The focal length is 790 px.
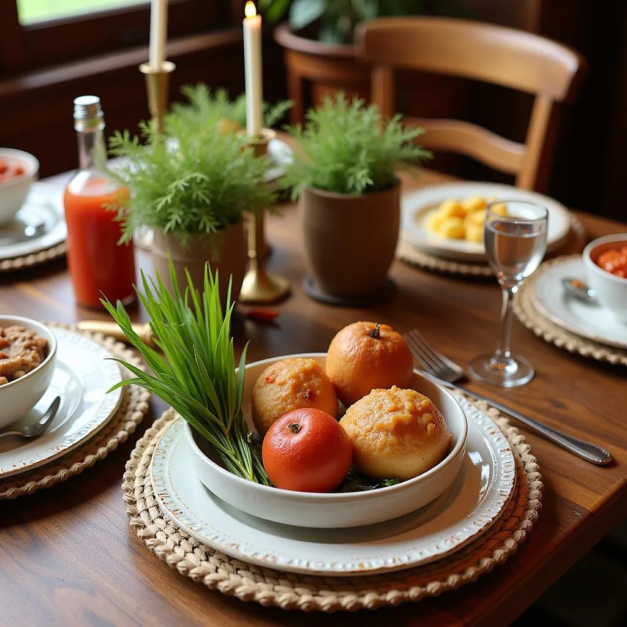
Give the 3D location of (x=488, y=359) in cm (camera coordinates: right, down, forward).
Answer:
(23, 6, 104)

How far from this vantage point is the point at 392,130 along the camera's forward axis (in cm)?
112

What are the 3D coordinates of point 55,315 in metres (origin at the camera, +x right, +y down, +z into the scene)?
(-0.37, 0.00, 1.15)

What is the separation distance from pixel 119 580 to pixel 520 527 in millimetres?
356

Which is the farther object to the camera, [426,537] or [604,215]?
[604,215]

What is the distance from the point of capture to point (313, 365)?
803 millimetres

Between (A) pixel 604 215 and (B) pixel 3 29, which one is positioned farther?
(A) pixel 604 215

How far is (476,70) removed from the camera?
1.78 meters

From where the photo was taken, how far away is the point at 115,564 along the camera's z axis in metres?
0.70

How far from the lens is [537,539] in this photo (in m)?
0.72

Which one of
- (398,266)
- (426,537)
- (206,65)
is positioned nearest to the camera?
(426,537)

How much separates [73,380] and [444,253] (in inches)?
24.6

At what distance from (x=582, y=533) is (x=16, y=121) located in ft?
6.99

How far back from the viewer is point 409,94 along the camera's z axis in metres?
2.78

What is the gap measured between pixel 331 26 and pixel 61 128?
1.03 m

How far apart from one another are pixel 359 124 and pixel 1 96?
60.9 inches

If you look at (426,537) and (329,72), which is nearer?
(426,537)

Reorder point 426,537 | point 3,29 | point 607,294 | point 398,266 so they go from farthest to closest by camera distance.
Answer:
point 3,29
point 398,266
point 607,294
point 426,537

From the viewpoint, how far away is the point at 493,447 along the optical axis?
0.81 meters

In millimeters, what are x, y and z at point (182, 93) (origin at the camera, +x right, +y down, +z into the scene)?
(-470, -788, 2838)

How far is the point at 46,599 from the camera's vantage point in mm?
668

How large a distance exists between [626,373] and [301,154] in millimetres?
537

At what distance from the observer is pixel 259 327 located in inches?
44.4
